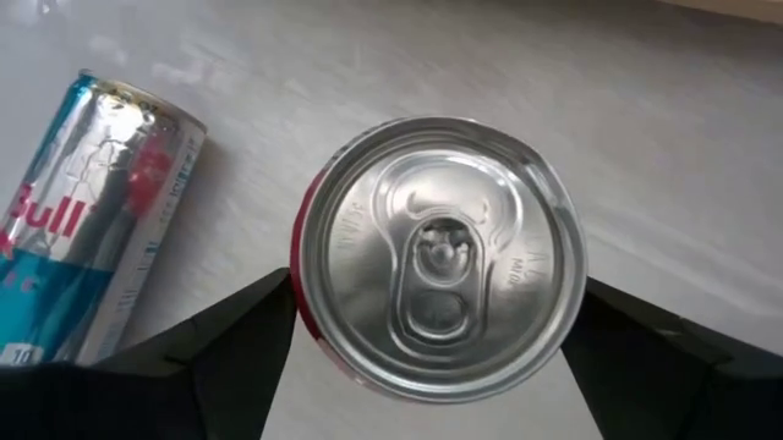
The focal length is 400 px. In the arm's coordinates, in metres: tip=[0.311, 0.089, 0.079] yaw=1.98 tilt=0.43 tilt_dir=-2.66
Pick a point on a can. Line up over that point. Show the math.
Can: pixel (438, 258)
Spot straight below the gripper: (427, 287)
Error right in the image ~ -0.001 m
Error up in the image ~ 0.008 m
Image right, in the arm's axes = (cos(yaw), sin(yaw)) = (cos(1.98), sin(1.98)) = (-0.398, 0.917)
Image up, in the arm's axes = (-sin(yaw), cos(yaw)) = (-0.917, -0.398)
Move = error right * image right + error up * image up = -0.001 * (-0.398, 0.917) + 0.008 * (-0.917, -0.398) = (-0.007, -0.004) m
Goal = tip + move = (0.311, 0.089) + (-0.007, -0.004) = (0.304, 0.085) m
Distance to move = sqrt((-0.007)**2 + (-0.004)**2) = 0.008 m
Lined up before moving (within 0.02 m)? 0.008 < 0.02, so yes
